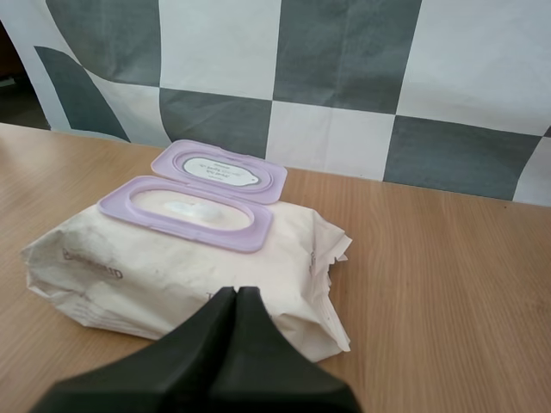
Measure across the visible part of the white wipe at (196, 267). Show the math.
True size ~ 19.6 cm
Opposite edges: (30, 244), (329, 286)
Size in pixels = sqrt((329 - 30)**2 + (286 - 244)**2) = 302 px
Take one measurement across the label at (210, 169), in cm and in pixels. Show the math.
True size ~ 6.7 cm
Opposite edges: (184, 163), (258, 181)
Size in pixels = sqrt((258 - 184)**2 + (181 - 163)**2) = 76 px
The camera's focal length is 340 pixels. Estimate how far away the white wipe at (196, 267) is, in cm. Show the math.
Depth = focal length * true size / size in pixels = 340 * 19.6 / 302 = 22.1 cm
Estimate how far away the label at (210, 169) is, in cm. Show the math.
Depth = focal length * true size / size in pixels = 340 * 6.7 / 76 = 30.0 cm
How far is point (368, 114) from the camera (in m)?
0.41
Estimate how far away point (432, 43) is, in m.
0.36
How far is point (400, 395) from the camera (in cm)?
21.0
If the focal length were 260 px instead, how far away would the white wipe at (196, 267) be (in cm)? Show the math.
Depth = focal length * true size / size in pixels = 260 * 19.6 / 302 = 16.9 cm
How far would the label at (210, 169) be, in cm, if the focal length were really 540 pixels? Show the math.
Depth = focal length * true size / size in pixels = 540 * 6.7 / 76 = 47.6 cm
